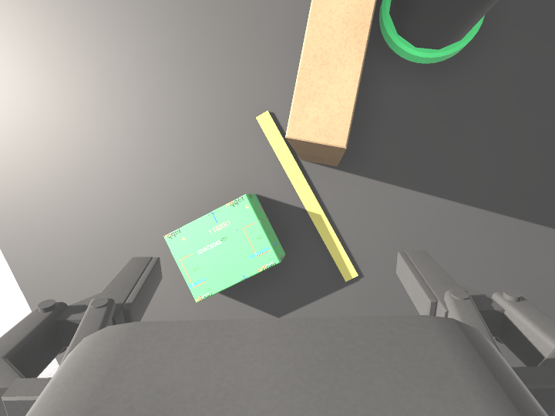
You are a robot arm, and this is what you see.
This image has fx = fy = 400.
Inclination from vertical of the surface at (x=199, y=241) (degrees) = 90
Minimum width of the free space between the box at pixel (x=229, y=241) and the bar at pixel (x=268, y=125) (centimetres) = 3.7
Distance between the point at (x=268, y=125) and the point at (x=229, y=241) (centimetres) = 12.1
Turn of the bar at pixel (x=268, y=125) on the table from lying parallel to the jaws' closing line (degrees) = 62
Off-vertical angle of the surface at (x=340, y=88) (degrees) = 90
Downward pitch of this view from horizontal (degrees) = 83
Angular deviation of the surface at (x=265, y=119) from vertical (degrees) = 90
